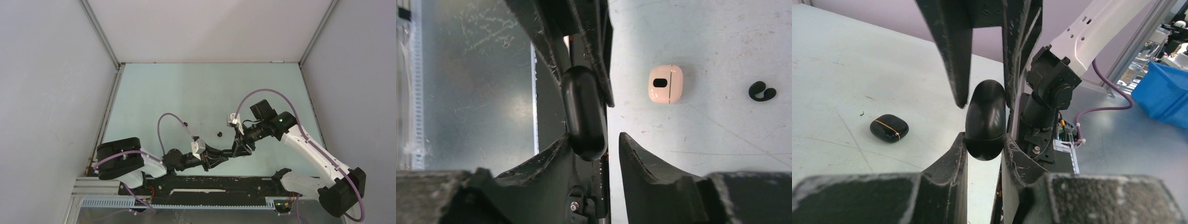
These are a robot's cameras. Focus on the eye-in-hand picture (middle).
**Determine whether the cream case at (665, 83) is within 7 centimetres of the end-effector fingertips. Return JSON.**
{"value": false}

